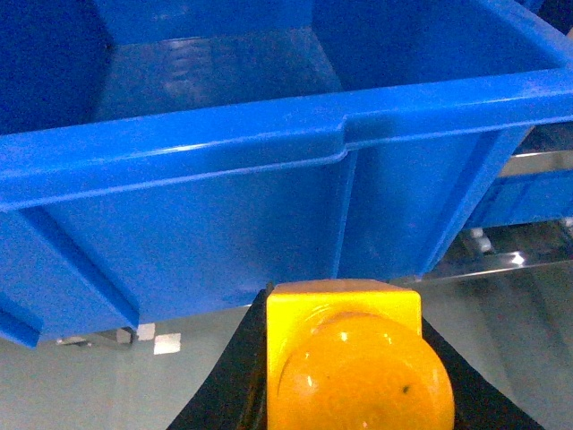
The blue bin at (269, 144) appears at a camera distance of 4.9 in.
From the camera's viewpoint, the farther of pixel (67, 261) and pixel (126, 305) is pixel (126, 305).
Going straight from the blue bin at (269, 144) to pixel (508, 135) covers 4.6 in.
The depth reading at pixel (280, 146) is 5.0 in.
